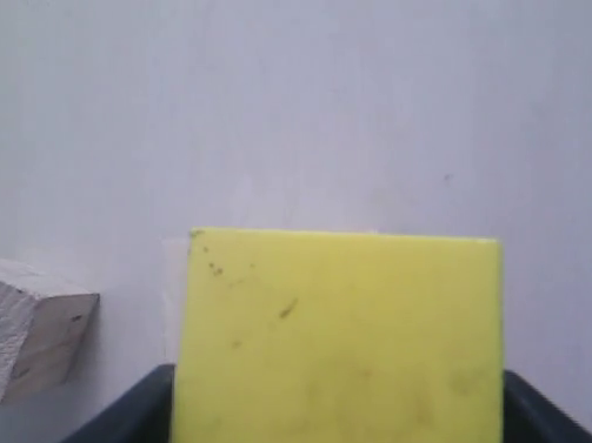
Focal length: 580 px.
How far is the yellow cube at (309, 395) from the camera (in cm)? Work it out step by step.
Physical size ≈ 5.7 cm
Opposite edges: (174, 395), (501, 395)
Apparent size = 501 - 174 = 327 px
Depth = focal length * physical size / apparent size = 580 * 5.7 / 327 = 10.1 cm
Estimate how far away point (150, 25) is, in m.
0.295
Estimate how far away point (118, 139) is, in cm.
29.4
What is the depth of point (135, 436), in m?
0.087
